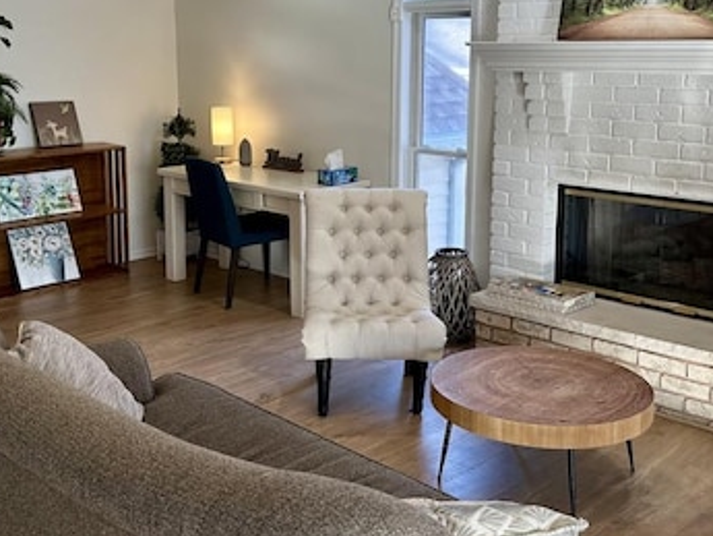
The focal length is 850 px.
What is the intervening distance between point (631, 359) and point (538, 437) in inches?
55.4

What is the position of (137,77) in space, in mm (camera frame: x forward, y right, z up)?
(6270, -1643, 1426)

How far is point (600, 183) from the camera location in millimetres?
4313

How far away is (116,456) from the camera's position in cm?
131

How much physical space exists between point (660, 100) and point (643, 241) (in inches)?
28.3

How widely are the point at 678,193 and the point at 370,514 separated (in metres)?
3.36

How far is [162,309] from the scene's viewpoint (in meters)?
5.26

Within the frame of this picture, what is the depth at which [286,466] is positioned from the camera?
2316mm

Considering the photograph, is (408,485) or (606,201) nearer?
(408,485)

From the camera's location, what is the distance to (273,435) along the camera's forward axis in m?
2.51

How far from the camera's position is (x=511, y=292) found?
14.4 ft

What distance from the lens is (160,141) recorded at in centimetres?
650

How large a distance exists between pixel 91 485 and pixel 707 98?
3.38m

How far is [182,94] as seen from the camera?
256 inches

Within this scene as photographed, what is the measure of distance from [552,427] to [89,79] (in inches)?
179

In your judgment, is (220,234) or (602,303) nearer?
(602,303)

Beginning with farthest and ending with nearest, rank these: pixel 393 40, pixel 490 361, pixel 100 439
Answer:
pixel 393 40 > pixel 490 361 > pixel 100 439

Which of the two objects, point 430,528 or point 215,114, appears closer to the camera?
point 430,528

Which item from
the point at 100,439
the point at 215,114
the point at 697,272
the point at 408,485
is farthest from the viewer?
the point at 215,114

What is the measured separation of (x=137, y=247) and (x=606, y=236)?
361 cm

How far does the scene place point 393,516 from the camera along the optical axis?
1.13 m

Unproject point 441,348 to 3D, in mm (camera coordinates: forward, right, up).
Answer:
(3707, 361, -339)

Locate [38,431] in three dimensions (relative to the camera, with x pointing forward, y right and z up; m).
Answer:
(1.44, -0.53, -0.27)
